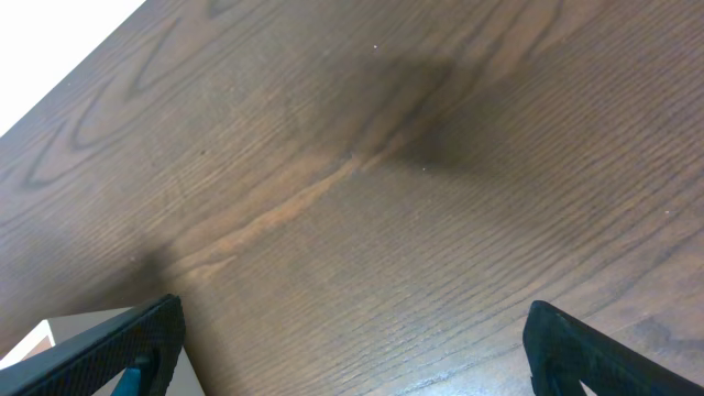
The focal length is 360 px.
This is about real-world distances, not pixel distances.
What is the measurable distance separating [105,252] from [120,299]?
0.057 meters

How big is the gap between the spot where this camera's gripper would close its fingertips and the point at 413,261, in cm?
17.8

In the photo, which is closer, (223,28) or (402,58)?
(402,58)

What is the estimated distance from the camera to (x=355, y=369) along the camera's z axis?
266 millimetres

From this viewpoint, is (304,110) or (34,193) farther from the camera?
(34,193)

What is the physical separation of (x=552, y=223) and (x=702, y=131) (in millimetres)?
101

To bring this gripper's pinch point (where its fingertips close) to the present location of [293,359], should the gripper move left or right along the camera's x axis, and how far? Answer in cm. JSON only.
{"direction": "left", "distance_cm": 4.4}

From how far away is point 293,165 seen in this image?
1.039 ft

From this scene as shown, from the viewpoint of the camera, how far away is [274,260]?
307 mm

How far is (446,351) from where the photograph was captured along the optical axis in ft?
0.809

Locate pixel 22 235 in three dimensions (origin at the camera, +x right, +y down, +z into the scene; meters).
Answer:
(-0.403, 0.049, 0.436)

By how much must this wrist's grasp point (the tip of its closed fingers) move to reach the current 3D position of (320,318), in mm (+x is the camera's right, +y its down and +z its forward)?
(-22, 62, 188)

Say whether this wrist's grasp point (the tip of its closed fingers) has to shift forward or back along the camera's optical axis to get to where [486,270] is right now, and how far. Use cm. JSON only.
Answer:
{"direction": "forward", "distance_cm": 15.2}

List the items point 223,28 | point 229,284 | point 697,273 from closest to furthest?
1. point 697,273
2. point 229,284
3. point 223,28

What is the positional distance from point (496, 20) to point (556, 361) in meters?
0.269

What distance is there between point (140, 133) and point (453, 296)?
0.365 meters

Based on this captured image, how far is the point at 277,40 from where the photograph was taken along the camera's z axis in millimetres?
347

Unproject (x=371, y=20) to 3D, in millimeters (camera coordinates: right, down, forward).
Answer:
(20, -156, 314)

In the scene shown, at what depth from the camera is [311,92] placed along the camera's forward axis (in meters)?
0.323

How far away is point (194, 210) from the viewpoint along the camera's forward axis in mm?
347

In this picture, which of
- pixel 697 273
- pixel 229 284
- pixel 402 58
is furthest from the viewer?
pixel 229 284

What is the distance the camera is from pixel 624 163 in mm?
228

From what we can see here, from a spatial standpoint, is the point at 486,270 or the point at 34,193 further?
the point at 34,193

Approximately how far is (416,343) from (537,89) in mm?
202

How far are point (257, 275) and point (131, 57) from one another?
316mm

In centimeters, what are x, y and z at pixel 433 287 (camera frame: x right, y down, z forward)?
(6.1, 6.6, 25.7)

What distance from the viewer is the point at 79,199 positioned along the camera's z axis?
410 millimetres
